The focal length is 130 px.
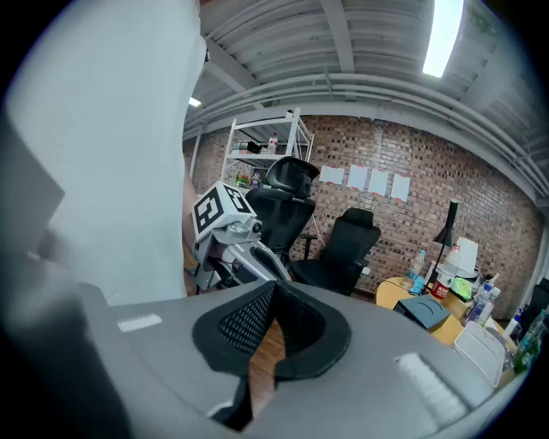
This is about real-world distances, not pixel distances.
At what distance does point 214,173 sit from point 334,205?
94.09 inches

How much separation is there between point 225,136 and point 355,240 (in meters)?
2.897

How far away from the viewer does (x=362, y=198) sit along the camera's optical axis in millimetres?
1369

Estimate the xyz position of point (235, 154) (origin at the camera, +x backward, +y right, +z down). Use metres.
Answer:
(-1.465, -0.495, -0.778)

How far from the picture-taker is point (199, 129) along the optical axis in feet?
8.505

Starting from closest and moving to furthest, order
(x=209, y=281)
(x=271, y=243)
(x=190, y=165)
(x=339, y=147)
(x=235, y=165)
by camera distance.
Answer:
(x=209, y=281)
(x=271, y=243)
(x=339, y=147)
(x=235, y=165)
(x=190, y=165)

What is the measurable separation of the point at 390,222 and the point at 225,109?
3150 millimetres

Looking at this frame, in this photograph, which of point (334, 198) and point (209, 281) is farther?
point (334, 198)

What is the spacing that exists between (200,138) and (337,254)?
3.781 metres

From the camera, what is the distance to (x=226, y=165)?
1590 millimetres

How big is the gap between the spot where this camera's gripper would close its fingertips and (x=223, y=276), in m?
0.106

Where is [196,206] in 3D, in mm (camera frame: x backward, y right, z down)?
(-187, -125, -18)

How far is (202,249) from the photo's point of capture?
0.527 feet

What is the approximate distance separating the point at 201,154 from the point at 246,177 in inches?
82.63

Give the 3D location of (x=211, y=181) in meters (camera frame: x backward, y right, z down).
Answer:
(-2.583, -1.391, -0.792)

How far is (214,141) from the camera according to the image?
8.186 feet

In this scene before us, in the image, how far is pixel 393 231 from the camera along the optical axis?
120.2 centimetres

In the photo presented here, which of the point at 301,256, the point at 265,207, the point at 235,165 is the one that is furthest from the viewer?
the point at 235,165

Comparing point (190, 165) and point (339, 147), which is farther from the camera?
point (190, 165)

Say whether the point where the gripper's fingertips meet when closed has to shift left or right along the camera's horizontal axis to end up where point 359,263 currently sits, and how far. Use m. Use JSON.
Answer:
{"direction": "right", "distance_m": 0.571}

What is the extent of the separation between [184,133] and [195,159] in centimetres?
118.5

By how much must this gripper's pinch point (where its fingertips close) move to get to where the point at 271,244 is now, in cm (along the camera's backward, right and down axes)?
(-70.8, -2.0, 11.9)

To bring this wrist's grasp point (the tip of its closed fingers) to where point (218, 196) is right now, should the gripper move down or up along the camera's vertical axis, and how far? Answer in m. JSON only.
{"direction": "up", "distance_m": 0.083}

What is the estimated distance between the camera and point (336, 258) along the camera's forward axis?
1208mm

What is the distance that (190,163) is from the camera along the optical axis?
112.06 inches

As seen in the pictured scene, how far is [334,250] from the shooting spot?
1.258 metres

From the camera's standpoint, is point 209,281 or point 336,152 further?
point 336,152
